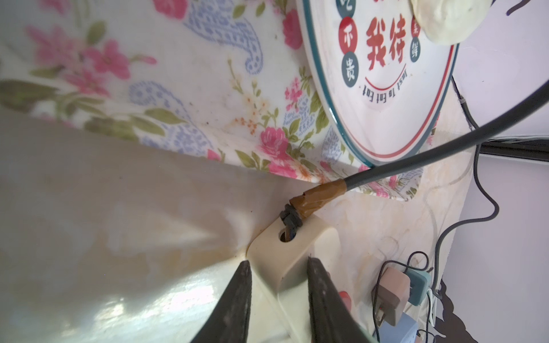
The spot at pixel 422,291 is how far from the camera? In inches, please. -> The depth is 11.4 inches.
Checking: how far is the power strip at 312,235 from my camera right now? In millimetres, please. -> Depth: 98 millimetres.
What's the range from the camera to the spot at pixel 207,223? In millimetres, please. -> Depth: 90 millimetres.
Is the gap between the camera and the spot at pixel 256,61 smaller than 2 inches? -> No.
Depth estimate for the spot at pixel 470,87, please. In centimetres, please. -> I'd estimate 34.3 centimetres.
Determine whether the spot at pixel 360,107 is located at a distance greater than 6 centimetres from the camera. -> Yes.
